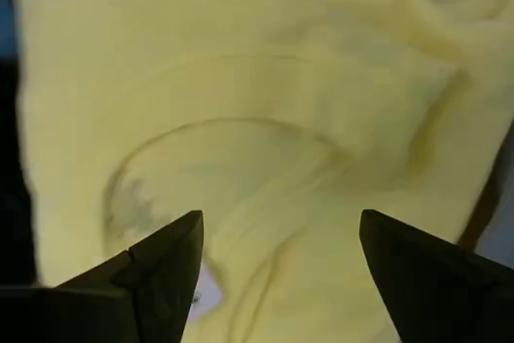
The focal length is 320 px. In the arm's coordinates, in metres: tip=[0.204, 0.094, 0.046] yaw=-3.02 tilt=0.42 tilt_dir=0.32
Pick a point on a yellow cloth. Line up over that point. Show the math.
Yellow cloth: pixel (258, 137)
Spot straight below the gripper: (302, 187)
Error right in the image ≈ -0.019 m
Error up in the image ≈ 0.019 m
Image right, in the arm's axes = (cos(yaw), sin(yaw)) = (cos(-3.02), sin(-3.02)) = (-0.993, -0.121)
Image up, in the arm's axes = (-sin(yaw), cos(yaw)) = (0.121, -0.993)
Move = error right * image right + error up * image up = -0.019 * (-0.993, -0.121) + 0.019 * (0.121, -0.993) = (0.021, -0.017) m
New position = tip + move = (0.204, 0.094) + (0.021, -0.017) = (0.225, 0.077) m
Length of the move = sqrt(0.021^2 + (-0.017)^2) = 0.027 m
Lined up before the move (within 0.02 m)? 0.027 >= 0.02, so no
